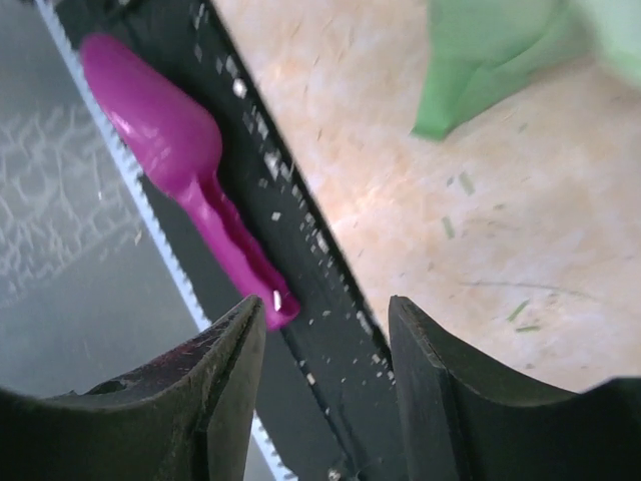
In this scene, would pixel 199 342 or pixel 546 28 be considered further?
pixel 546 28

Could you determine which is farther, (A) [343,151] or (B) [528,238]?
(A) [343,151]

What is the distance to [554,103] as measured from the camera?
245 mm

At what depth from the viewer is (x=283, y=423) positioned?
0.329 meters

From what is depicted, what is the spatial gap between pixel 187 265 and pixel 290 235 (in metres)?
0.090

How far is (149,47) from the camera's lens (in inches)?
13.07

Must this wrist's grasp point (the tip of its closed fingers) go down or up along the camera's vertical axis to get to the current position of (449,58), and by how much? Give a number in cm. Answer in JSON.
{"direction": "up", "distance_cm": 11.7}

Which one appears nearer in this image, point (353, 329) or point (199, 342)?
point (199, 342)

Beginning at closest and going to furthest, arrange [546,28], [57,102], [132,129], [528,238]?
1. [546,28]
2. [528,238]
3. [132,129]
4. [57,102]

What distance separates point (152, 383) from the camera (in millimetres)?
77

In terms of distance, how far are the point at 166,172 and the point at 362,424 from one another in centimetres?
22.0

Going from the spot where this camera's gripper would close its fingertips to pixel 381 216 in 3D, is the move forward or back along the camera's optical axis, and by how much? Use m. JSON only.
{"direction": "forward", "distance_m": 0.141}

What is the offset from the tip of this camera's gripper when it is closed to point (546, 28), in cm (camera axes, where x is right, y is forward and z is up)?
(9.2, 2.8, 11.0)

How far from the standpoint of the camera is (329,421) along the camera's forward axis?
317 mm

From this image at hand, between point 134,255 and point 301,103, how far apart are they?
0.183 metres

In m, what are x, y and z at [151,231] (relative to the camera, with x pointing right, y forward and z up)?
(-0.133, 0.349, 0.007)

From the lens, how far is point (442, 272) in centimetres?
28.0

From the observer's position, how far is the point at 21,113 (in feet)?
1.253

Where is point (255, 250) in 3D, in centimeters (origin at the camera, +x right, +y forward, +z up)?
(-4.4, 30.4, -0.7)

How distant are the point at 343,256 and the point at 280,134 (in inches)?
3.78

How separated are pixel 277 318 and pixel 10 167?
288 millimetres

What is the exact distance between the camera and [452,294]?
0.279 m

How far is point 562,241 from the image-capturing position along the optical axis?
252 mm

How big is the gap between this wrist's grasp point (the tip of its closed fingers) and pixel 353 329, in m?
0.163

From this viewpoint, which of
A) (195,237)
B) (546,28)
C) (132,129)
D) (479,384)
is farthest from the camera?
(195,237)

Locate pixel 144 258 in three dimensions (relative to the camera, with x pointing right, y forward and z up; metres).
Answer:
(-0.141, 0.355, -0.014)

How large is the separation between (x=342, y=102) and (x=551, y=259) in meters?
0.166
